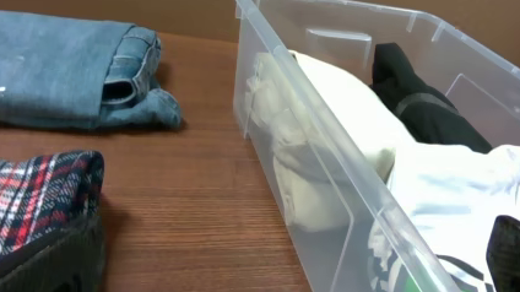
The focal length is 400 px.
After spinning the image a half circle, would the jeans near (23, 69) lie right or left of centre?
[A] right
[B] left
=> A
To set a sponge in the opposite half of the image from the part of the jeans near (23, 69), should the robot put it in the left or right half?
[A] left
[B] right
=> B
